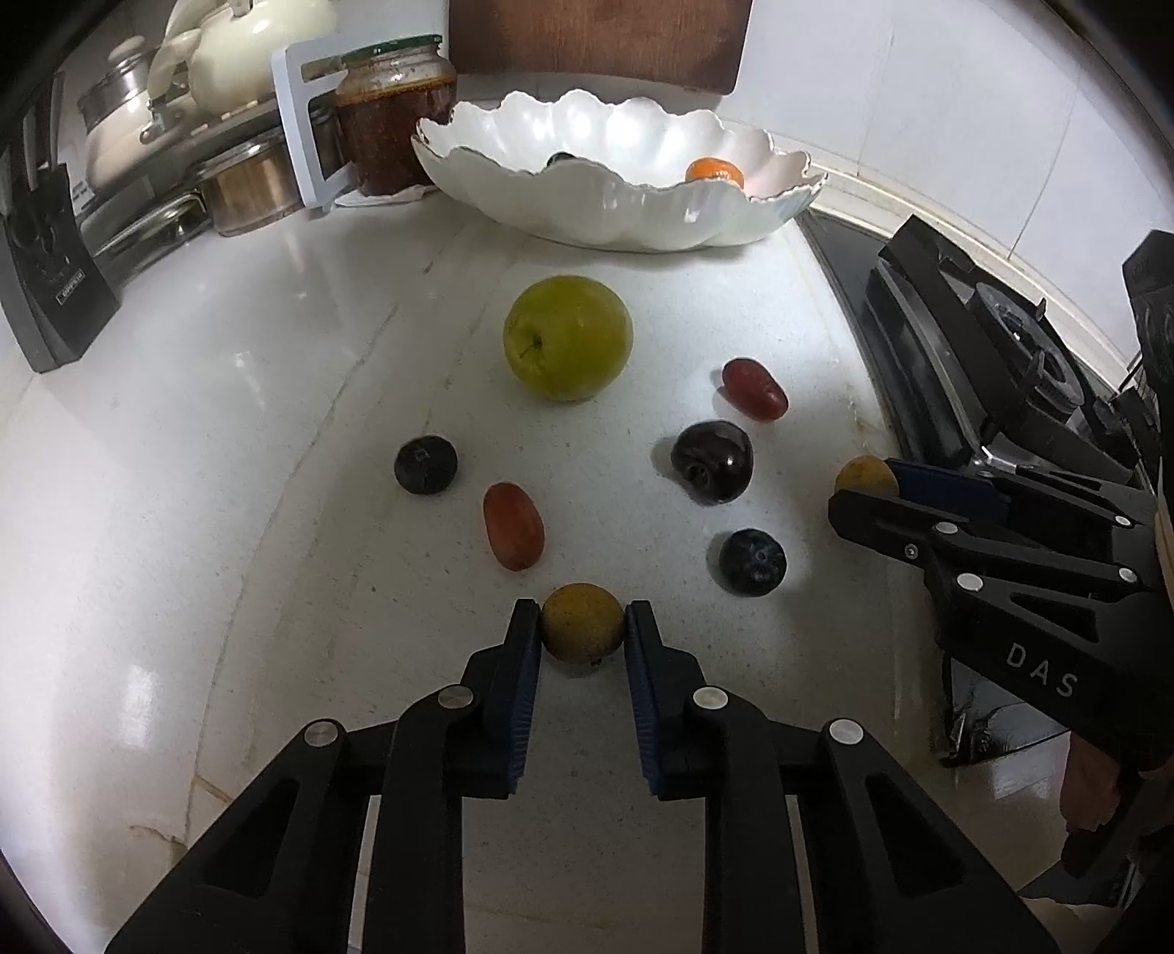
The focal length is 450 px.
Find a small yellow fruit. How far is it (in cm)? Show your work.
Pixel: (582, 621)
Edges: (580, 582), (584, 668)
Span in pixels = sqrt((584 - 580)**2 + (668 - 582)**2) = 86 px
True span ~ 2.2 cm
Distance = focal length * true span / span in pixels = 450 * 2.2 / 86 = 11.5 cm
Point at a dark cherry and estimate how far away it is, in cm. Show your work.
Pixel: (712, 462)
Edges: (712, 420), (712, 503)
Span in pixels = 503 - 420 = 83 px
True span ~ 2.8 cm
Distance = focal length * true span / span in pixels = 450 * 2.8 / 83 = 15.2 cm
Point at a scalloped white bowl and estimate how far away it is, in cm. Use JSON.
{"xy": [623, 212], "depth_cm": 18.7}
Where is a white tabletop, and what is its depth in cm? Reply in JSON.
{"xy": [220, 439], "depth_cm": 16.2}
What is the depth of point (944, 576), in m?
0.084
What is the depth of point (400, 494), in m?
0.152
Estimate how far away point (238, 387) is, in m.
0.179
